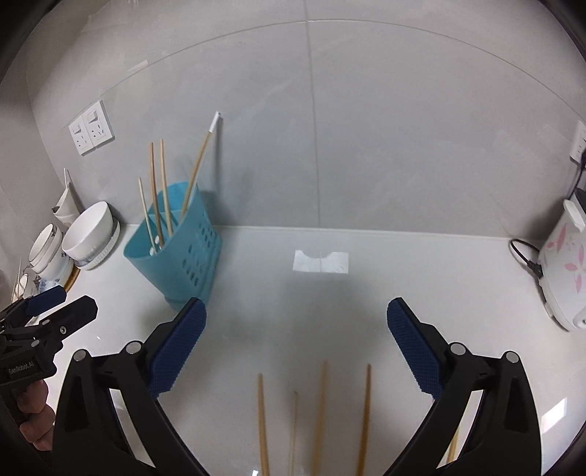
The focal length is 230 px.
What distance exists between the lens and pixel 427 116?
0.231 m

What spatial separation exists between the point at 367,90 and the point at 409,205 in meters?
0.198

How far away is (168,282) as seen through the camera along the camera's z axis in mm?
260

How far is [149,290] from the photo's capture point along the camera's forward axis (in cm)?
34.2

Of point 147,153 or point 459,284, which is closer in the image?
point 459,284

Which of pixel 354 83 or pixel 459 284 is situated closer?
pixel 354 83

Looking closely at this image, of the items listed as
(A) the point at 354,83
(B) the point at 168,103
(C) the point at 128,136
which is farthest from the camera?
(C) the point at 128,136

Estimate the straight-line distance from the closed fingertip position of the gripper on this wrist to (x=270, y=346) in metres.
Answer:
0.182

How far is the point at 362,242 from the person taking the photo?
383 mm

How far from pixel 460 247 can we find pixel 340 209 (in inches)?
9.80

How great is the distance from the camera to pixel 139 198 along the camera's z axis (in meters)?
0.411

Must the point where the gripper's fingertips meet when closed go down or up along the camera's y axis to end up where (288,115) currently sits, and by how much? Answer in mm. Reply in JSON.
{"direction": "up", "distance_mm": 199}

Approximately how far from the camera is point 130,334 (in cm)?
28.0

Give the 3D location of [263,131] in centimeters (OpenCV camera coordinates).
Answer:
(-4.9, -15.0, 28.8)

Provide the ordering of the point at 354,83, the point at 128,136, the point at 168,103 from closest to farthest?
the point at 354,83, the point at 168,103, the point at 128,136

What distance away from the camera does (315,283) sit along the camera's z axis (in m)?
0.335

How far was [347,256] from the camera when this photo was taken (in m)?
0.364

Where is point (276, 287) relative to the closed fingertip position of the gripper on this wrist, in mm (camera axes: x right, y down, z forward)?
(-35, 38, 206)

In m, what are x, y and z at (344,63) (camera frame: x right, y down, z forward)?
(0.054, -0.208, 0.204)

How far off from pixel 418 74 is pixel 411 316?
0.275 metres

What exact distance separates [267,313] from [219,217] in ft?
0.719

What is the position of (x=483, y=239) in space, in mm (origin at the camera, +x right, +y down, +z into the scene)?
(385, 2, 352)

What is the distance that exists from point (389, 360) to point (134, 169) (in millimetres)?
550

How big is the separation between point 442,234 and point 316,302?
0.276m

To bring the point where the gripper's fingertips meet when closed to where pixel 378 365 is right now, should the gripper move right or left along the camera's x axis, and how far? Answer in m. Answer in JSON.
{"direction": "right", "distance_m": 0.098}

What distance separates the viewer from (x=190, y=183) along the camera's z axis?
0.270 meters

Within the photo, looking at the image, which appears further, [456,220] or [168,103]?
[456,220]
